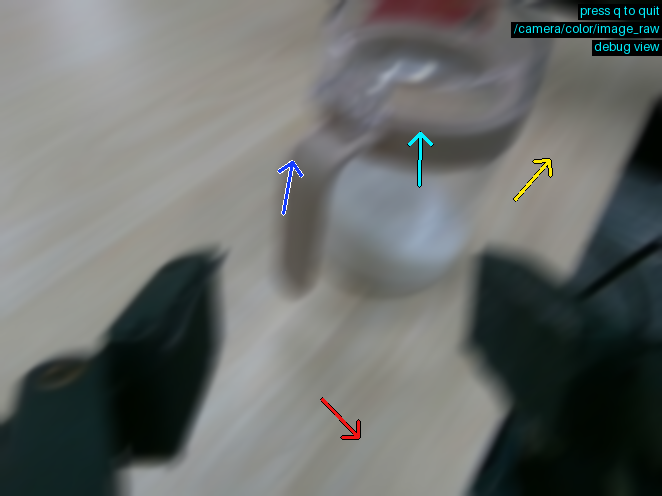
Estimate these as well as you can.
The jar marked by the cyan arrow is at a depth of 14.4 cm.
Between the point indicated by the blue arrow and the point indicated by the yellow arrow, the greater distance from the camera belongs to the point indicated by the yellow arrow.
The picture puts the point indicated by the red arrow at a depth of 17.1 cm.
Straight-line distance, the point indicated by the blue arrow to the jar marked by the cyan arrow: 4.2 cm.
